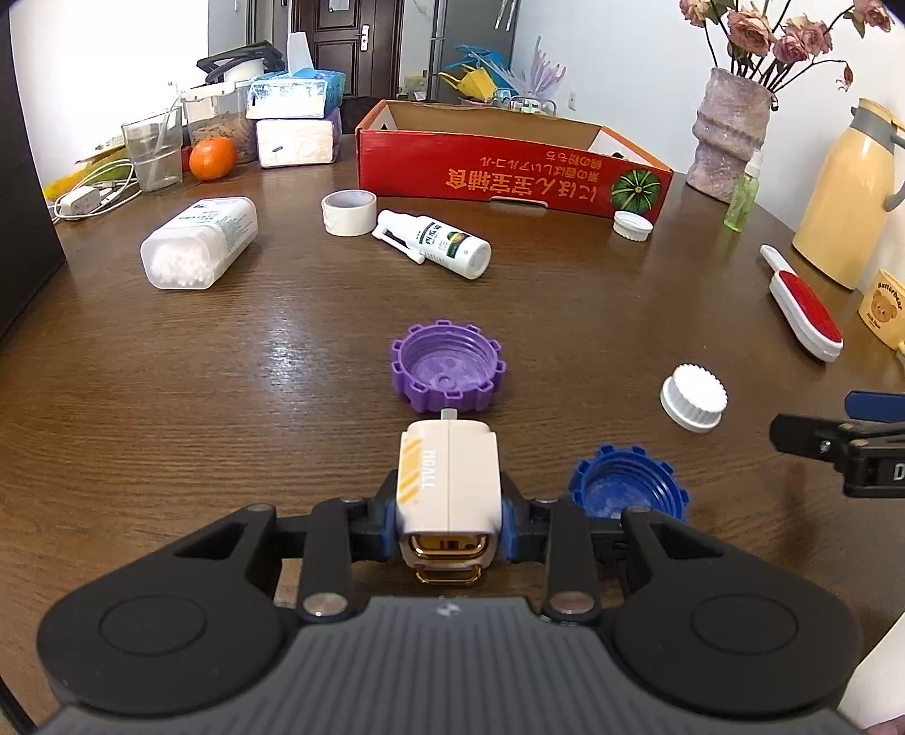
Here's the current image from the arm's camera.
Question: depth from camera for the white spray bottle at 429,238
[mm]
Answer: 281 mm.

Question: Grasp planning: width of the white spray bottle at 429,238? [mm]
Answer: Roughly 27 mm.

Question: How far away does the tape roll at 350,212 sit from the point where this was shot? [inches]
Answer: The depth is 12.1 in.

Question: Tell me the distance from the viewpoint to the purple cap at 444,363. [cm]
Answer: 21.0 cm or so.

